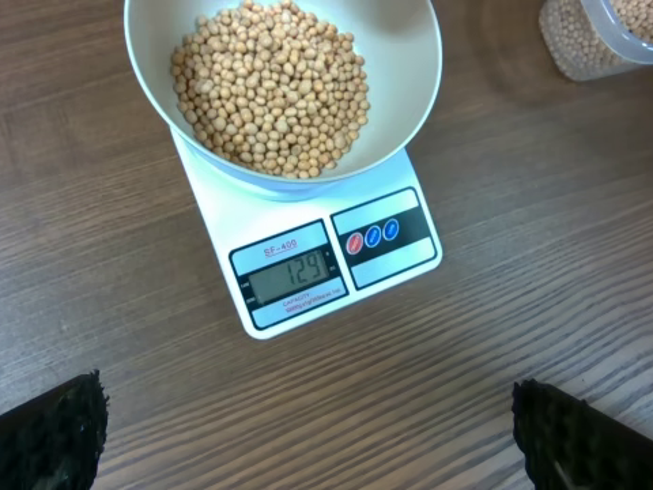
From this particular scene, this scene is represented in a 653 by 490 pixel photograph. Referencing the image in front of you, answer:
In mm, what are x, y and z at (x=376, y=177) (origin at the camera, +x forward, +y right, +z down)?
(313, 35, -47)

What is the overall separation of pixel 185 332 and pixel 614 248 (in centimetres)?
35.2

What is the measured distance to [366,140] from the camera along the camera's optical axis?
0.927 ft

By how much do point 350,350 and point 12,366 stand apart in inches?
8.40

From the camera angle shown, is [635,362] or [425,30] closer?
[425,30]

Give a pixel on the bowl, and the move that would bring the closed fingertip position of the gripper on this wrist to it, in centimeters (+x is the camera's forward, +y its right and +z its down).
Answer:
(408,55), offset (17.3, 5.2, -14.9)

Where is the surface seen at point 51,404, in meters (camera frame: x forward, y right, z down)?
(0.077, -0.049, 0.028)

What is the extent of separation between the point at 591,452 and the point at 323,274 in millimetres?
232

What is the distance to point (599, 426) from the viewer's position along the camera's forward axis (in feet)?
0.241

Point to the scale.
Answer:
(333, 266)

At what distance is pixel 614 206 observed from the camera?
1.254ft

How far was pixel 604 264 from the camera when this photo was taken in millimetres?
370

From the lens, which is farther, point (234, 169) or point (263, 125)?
point (263, 125)

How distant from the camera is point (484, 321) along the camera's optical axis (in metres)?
0.337

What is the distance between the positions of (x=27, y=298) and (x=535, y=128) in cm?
40.3

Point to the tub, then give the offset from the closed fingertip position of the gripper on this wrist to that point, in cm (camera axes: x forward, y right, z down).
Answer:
(565, 49), offset (27.6, 20.3, -19.8)

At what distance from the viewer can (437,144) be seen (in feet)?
1.163

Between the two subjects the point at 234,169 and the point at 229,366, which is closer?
the point at 234,169

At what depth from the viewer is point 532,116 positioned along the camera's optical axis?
14.94 inches

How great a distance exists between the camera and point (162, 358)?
0.932ft
